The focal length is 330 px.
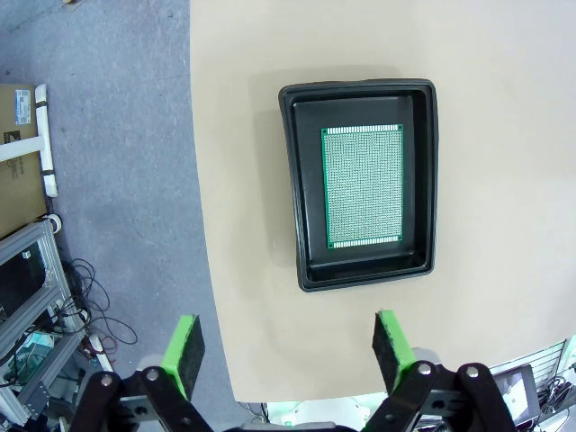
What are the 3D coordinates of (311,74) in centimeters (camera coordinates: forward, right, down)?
(27.1, 2.1, -13.1)

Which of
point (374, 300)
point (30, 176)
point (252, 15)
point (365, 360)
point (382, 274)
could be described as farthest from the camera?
point (30, 176)

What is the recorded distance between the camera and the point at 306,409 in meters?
0.558

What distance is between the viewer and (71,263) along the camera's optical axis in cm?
129.0

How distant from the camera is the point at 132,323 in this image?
1.406 m

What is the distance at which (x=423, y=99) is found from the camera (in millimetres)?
258

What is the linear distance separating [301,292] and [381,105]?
0.685ft

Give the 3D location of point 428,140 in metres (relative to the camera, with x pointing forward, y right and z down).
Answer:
(0.267, 0.126, -0.071)

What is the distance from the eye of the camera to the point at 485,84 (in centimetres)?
27.4

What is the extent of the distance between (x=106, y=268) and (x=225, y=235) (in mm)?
1262

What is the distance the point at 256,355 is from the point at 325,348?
0.086 m

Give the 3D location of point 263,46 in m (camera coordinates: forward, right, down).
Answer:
(0.261, -0.022, -0.155)

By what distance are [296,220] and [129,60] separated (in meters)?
1.131

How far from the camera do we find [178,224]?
4.078 ft

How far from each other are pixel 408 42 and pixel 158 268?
129.8cm

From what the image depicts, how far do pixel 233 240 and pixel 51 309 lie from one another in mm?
1318

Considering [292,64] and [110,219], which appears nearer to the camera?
[292,64]

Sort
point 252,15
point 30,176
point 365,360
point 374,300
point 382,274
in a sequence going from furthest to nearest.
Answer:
point 30,176 > point 365,360 > point 374,300 > point 382,274 > point 252,15

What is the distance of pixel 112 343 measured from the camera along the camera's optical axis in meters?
1.453

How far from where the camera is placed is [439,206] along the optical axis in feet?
1.042

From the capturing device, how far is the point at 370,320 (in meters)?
0.362

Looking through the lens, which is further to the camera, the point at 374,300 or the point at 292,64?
the point at 374,300

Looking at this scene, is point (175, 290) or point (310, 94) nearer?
point (310, 94)
